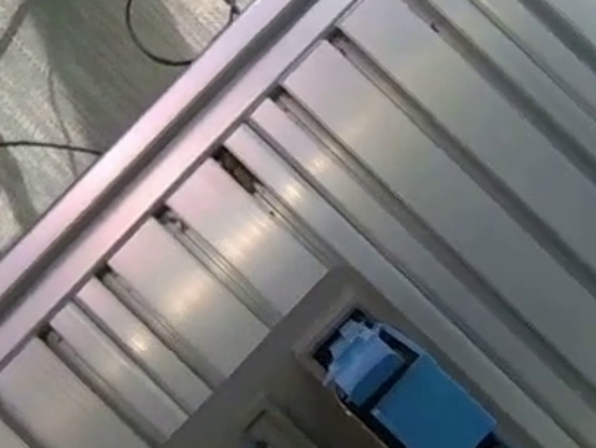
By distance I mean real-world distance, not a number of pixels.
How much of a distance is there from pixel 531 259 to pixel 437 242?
0.046m

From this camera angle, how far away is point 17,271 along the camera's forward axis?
344 millimetres

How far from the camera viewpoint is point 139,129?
35.1 cm

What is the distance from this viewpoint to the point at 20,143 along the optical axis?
1210 mm

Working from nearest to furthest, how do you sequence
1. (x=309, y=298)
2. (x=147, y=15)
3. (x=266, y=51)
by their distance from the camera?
(x=309, y=298) → (x=266, y=51) → (x=147, y=15)

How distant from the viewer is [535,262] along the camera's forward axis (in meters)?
0.343

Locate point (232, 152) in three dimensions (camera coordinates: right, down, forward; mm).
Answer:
(-32, -34, 353)

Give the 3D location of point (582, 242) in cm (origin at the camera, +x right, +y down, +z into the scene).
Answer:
(13.8, 0.9, 34.4)

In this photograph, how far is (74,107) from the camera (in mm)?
1216

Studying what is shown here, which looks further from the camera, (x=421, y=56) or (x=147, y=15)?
(x=147, y=15)

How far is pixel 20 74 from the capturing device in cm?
121.9

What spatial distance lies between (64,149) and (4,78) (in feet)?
0.505

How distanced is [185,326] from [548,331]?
174mm

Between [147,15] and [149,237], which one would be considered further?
[147,15]

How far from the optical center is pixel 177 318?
34.2 cm

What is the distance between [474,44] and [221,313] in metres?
0.180

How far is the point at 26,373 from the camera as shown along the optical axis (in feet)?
1.120

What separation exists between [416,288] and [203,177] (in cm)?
11.6

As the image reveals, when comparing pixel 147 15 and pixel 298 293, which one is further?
pixel 147 15

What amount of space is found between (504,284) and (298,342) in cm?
10.4

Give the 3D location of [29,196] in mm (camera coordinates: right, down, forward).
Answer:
(-444, -45, 1204)

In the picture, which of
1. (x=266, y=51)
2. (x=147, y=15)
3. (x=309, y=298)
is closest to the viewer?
(x=309, y=298)

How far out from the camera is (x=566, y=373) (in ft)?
1.109
